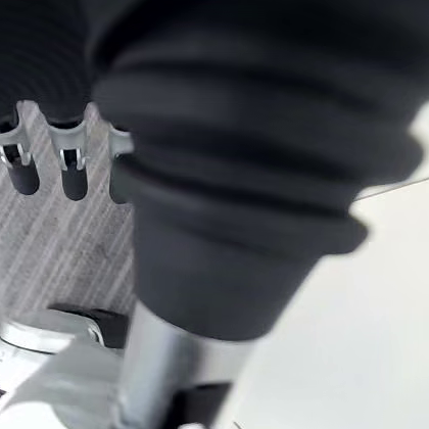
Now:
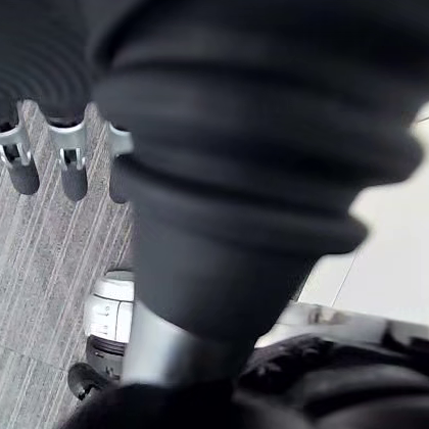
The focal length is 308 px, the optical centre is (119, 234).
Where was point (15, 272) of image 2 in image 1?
out of view
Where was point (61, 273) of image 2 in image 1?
[3, 302]
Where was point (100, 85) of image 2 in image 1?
on the gripper
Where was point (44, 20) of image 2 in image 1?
on the gripper
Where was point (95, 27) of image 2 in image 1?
on the gripper
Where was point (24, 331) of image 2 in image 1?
out of view
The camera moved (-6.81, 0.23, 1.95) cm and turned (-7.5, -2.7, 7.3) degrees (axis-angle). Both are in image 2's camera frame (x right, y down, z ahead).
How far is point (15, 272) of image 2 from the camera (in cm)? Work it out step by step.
Same point in image 1: out of view, so can't triangulate
Depth by eye: about 53.9 cm
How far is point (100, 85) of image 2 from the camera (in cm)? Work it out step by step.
Same point in image 1: it moves with the camera, so can't triangulate
Depth by eye: about 6.4 cm
